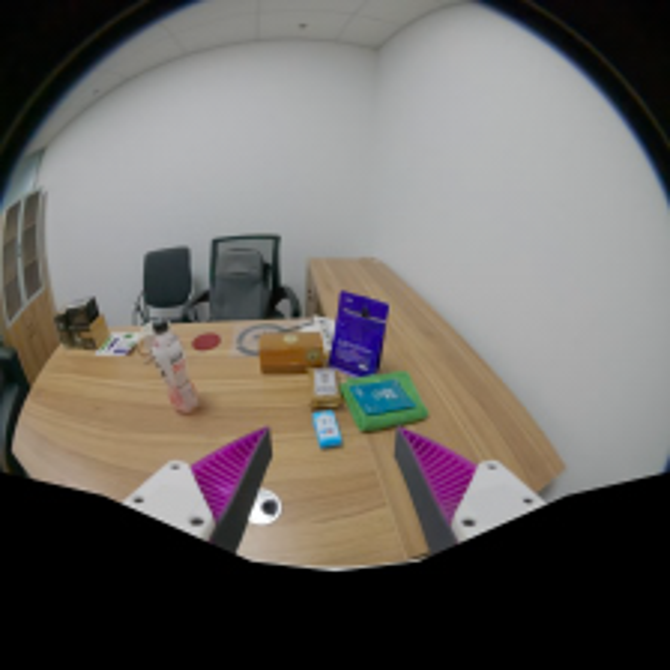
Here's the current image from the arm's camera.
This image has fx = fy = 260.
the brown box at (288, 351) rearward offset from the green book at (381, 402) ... 7.8 cm
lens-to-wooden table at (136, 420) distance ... 42.7 cm
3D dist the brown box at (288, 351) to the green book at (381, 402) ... 23.7 cm
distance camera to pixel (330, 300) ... 101.5 cm
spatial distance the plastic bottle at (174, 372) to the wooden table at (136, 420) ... 18.7 cm
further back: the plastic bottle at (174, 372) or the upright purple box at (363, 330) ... The upright purple box
